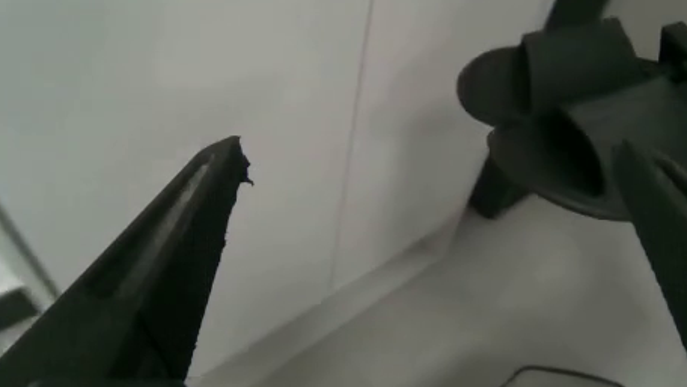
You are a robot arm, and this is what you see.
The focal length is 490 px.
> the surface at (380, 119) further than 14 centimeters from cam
Yes.
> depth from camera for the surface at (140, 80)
19.1 centimeters.
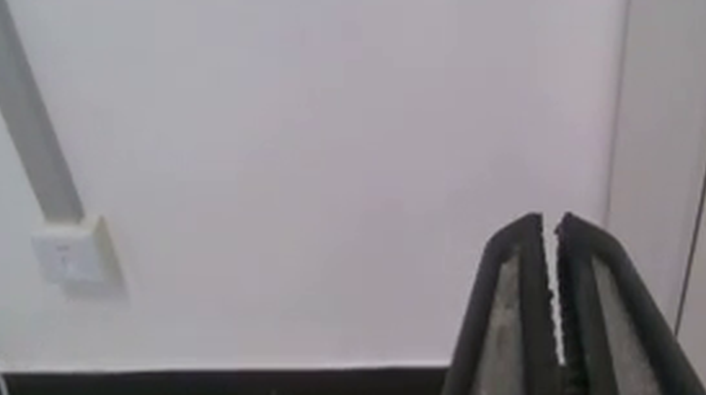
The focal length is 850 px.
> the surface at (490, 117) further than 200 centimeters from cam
No.
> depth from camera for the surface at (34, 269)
82.1 centimeters.
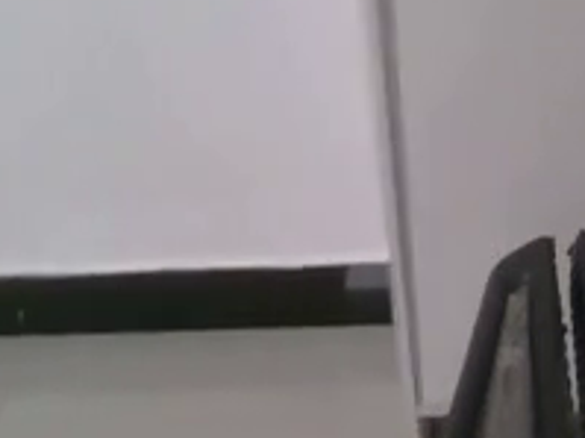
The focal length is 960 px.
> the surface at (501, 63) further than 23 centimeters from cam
Yes.
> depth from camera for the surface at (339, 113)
71.1 centimeters.
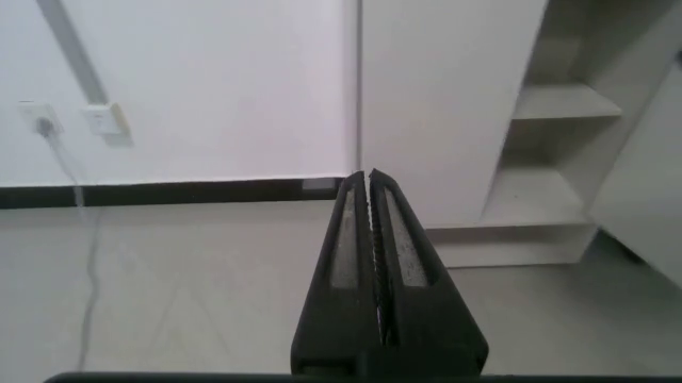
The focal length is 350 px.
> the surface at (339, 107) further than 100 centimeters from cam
No.
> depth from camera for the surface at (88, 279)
67.4 centimeters.
